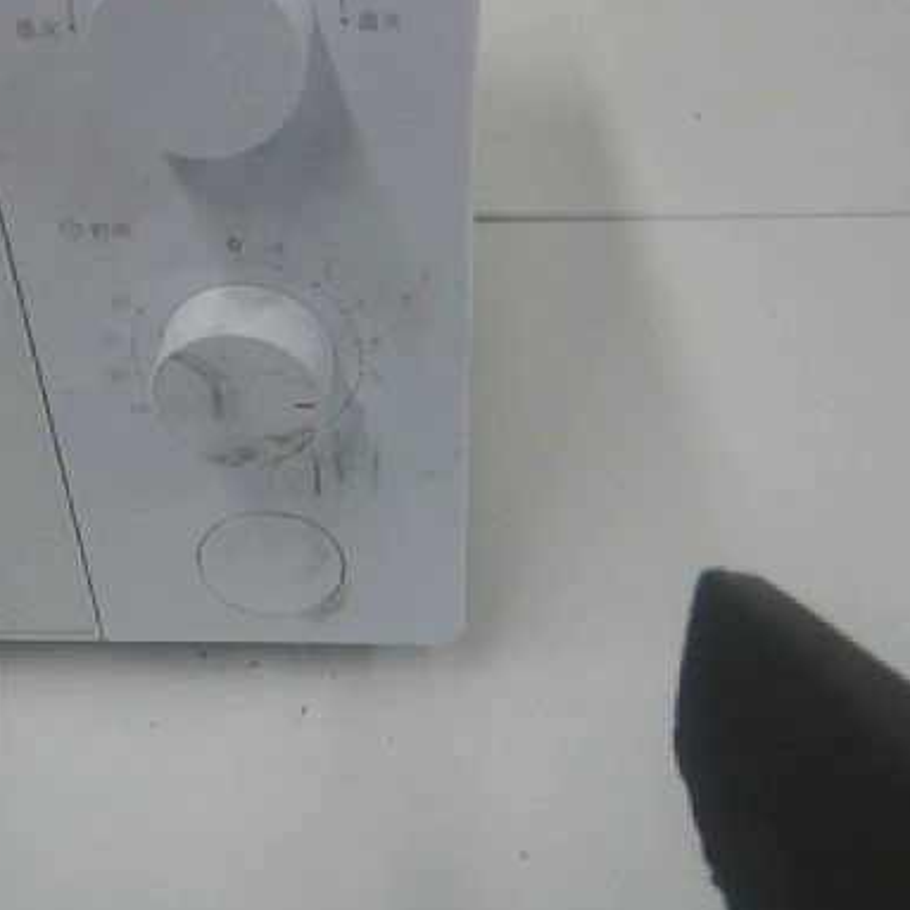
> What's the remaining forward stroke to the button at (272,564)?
14.9 centimeters forward.
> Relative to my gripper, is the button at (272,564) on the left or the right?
Left, no doubt.
